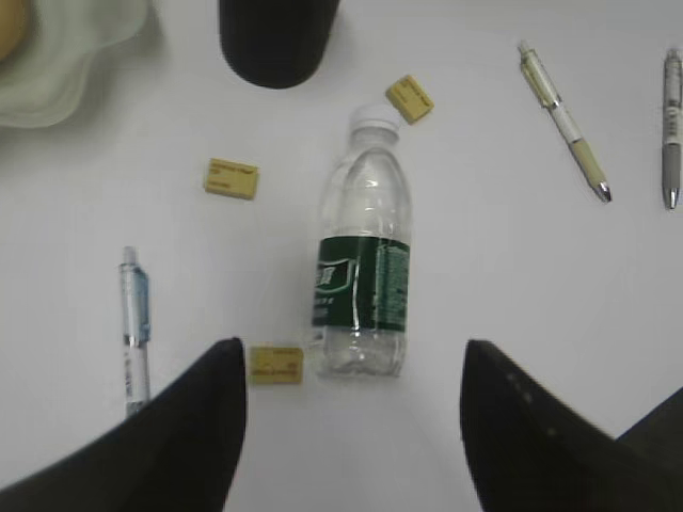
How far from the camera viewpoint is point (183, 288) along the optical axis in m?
0.34

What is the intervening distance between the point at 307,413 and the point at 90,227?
7.18 inches

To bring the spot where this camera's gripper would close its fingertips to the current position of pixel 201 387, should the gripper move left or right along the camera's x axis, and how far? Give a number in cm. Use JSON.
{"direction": "left", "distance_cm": 2.8}

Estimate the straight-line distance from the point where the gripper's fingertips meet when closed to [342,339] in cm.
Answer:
18.4

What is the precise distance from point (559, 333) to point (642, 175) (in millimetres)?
152

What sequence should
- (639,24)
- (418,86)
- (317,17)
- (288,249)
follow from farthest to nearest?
(639,24)
(418,86)
(288,249)
(317,17)

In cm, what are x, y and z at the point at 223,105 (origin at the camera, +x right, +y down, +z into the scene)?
(-8.3, -9.3, 37.0)

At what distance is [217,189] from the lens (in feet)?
1.14

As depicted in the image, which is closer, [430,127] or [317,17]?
[317,17]

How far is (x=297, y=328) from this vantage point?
34.8cm

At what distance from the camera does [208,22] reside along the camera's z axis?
381mm

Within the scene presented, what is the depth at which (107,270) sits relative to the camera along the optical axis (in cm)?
33.2

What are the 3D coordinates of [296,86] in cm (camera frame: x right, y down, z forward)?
(-3.3, -11.0, 38.4)

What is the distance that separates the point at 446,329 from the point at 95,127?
274 mm

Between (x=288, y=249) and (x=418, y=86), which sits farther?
(x=418, y=86)

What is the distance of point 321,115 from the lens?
1.256ft

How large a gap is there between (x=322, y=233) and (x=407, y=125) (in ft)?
0.35

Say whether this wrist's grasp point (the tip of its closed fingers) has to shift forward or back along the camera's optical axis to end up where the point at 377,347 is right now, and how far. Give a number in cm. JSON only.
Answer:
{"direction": "forward", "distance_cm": 18.2}

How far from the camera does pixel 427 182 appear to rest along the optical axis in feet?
1.27

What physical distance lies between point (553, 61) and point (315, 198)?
233 mm

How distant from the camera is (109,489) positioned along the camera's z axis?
65mm

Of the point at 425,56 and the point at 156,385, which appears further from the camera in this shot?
the point at 425,56

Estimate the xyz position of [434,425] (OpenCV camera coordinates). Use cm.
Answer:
(6.2, 12.6, 35.4)

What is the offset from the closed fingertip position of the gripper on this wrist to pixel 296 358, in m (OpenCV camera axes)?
(-0.032, 0.042, 0.214)

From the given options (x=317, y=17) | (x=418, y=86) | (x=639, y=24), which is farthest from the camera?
(x=639, y=24)

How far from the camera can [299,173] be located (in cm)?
37.0

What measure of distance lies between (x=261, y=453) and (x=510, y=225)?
23.7cm
